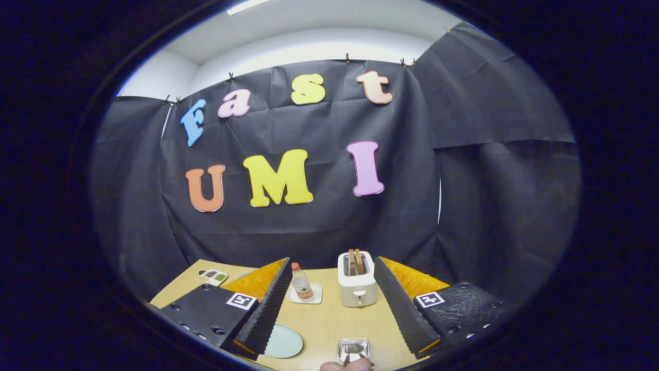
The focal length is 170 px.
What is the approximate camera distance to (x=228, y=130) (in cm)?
77.3

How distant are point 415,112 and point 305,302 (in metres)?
1.172

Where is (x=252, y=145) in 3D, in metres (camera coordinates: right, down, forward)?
(-0.446, -0.265, 0.793)

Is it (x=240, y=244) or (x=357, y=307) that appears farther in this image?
(x=240, y=244)

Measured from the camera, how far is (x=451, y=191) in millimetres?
701

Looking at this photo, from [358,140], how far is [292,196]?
46.4cm

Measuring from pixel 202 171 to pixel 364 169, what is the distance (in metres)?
0.953

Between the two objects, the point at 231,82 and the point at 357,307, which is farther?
the point at 231,82

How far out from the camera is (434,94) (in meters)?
0.640

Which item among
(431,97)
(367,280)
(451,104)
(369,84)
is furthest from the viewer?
(369,84)

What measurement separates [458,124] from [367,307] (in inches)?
37.60

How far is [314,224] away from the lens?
825 millimetres

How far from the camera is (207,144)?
766mm

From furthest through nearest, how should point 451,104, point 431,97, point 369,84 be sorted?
point 369,84, point 431,97, point 451,104

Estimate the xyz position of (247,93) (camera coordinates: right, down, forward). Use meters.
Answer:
(-0.553, -0.695, 0.771)

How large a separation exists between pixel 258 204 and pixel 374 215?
2.015ft

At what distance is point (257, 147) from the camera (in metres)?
0.797

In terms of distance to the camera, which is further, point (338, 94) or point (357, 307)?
point (338, 94)

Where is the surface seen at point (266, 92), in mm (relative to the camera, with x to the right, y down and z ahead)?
(-410, -664, 776)

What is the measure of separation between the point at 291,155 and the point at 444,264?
1.131 metres

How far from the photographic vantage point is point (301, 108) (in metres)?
0.796

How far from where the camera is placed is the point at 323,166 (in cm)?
82.6

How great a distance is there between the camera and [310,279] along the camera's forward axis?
639mm
